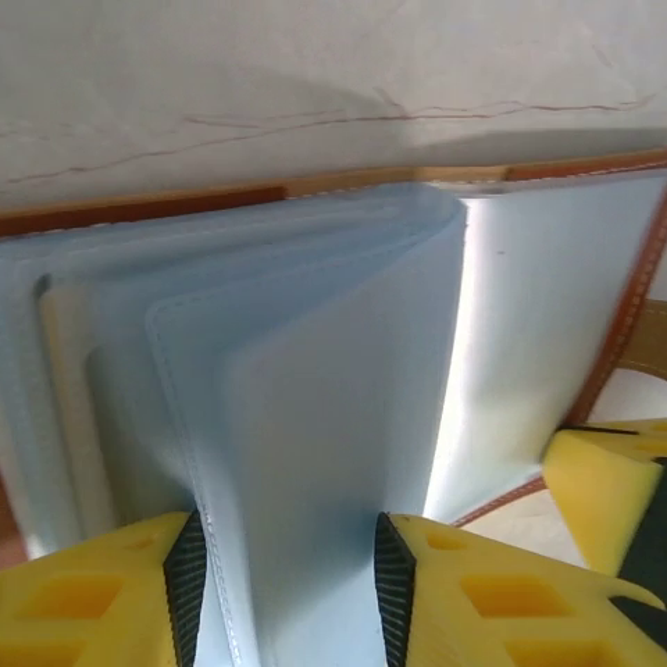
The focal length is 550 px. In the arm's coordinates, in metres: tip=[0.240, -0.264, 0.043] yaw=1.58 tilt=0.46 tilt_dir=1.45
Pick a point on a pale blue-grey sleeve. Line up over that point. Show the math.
Pale blue-grey sleeve: pixel (309, 459)
Where the gripper would land: (281, 526)
Offset right in the picture ≈ 0.006 m
Offset up in the picture ≈ 0.011 m
Picture right, in the arm's axes = (cos(yaw), sin(yaw)) = (cos(1.58), sin(1.58)) = (-0.009, 1.000)
Picture up, in the arm's axes = (-sin(yaw), cos(yaw)) = (-1.000, -0.009)
Move = offset right × picture right + offset up × picture up = 0.006 × (-0.009, 1.000) + 0.011 × (-1.000, -0.009) = (-0.011, 0.006) m
Target = tip + move = (0.240, -0.264) + (-0.011, 0.006) = (0.229, -0.258) m
Length of the move = √((-0.011)² + 0.006²) = 0.013 m
Lined up before the move (within 0.02 m)? 0.013 < 0.02, so yes
